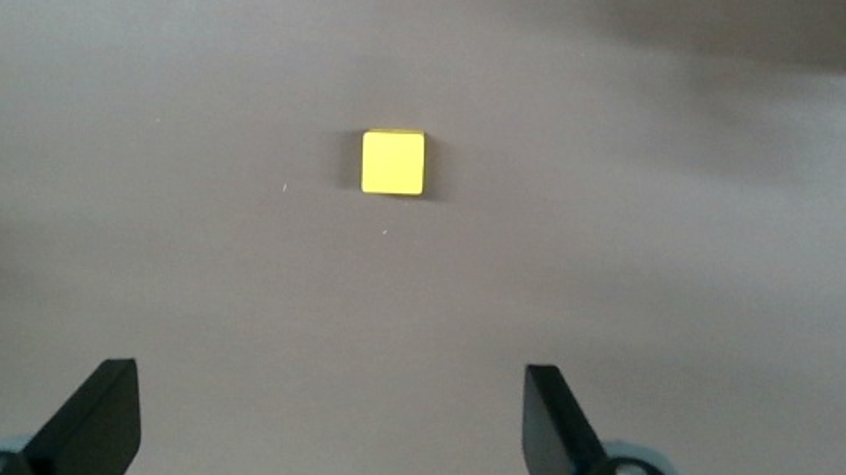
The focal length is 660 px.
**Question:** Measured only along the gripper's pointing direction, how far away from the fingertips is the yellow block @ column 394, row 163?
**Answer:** ~37.1 cm

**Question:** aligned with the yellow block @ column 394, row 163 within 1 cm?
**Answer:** no

